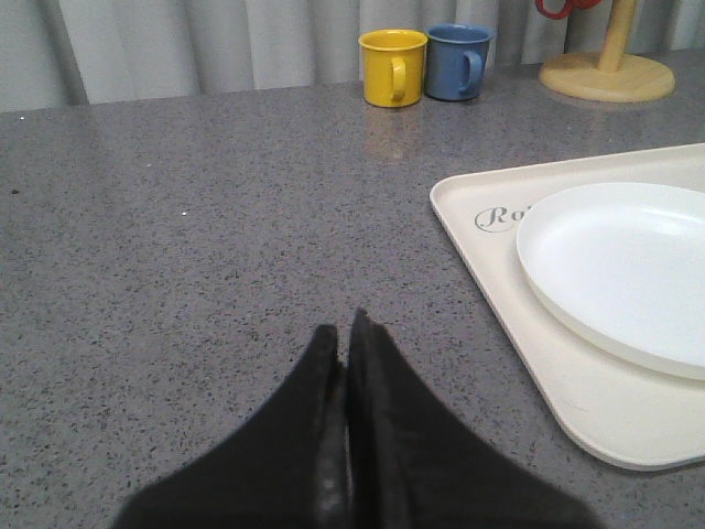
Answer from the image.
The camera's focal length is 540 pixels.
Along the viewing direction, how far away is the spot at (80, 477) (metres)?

0.256 metres

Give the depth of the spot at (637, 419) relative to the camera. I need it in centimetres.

27.0 centimetres

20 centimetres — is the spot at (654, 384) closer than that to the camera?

no

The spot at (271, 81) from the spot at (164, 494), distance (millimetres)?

672 millimetres

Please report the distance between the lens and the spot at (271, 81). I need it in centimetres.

68.6 centimetres

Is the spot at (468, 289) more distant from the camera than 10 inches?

yes

